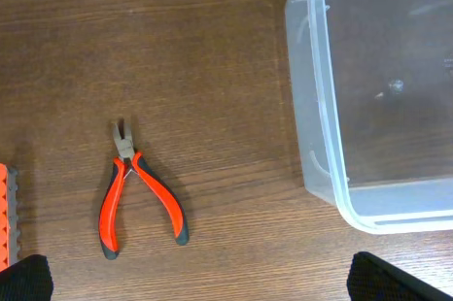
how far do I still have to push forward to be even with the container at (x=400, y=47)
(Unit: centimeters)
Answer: Approximately 20.5 cm.
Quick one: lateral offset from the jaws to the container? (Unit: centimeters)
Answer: Should be 16.6 cm right.
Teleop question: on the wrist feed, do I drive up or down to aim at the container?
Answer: Up, in the camera frame.
